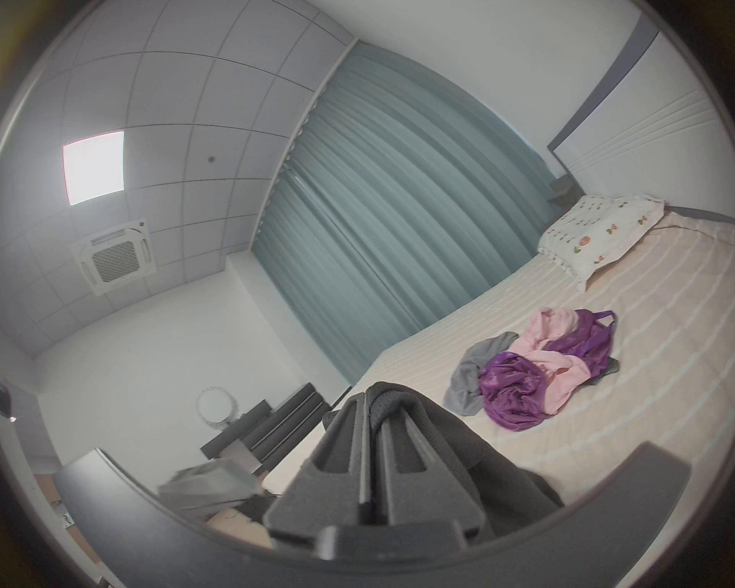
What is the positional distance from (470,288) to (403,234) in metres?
0.738

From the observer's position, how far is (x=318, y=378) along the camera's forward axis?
8.963ft

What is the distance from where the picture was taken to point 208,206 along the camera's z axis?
1.845 meters

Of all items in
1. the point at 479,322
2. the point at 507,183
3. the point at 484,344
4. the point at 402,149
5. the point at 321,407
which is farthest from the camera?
the point at 321,407

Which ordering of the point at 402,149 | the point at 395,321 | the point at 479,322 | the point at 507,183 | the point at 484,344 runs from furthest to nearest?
the point at 395,321 → the point at 402,149 → the point at 507,183 → the point at 479,322 → the point at 484,344

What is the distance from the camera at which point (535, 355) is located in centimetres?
33.4

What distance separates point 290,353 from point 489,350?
2.693 metres

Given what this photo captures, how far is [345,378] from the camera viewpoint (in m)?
2.977

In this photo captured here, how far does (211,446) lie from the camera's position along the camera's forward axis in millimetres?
1475

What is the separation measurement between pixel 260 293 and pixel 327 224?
162.7 cm

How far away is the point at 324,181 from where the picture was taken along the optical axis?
191.7cm

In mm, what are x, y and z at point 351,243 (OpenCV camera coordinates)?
(-157, -524, 2024)

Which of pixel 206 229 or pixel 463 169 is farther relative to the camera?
pixel 206 229

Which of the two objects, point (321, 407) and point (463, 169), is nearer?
point (463, 169)

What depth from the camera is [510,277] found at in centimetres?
106.0

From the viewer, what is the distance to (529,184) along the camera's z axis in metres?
1.059

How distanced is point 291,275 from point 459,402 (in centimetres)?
269.4

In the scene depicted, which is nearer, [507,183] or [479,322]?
[479,322]

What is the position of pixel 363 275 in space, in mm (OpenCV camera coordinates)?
(-30, -198, 2082)

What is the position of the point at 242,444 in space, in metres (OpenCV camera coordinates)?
(-1.535, 1.849, 1.836)

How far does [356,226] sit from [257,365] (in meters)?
2.386

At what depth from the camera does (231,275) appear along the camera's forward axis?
113.62 inches

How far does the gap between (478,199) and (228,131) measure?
7.601 ft
